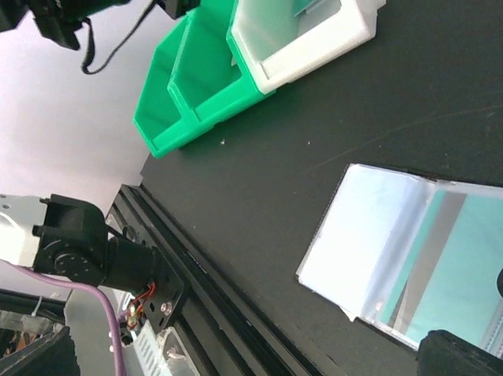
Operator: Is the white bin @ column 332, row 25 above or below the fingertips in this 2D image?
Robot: The white bin @ column 332, row 25 appears above the fingertips in the 2D image.
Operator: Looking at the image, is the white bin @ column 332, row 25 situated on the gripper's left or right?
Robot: Confirmed: right.
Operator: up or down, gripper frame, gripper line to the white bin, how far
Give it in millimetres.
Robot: The white bin is 89 millimeters up.
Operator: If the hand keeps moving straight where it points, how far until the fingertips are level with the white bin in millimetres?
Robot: I'd say 267 millimeters.
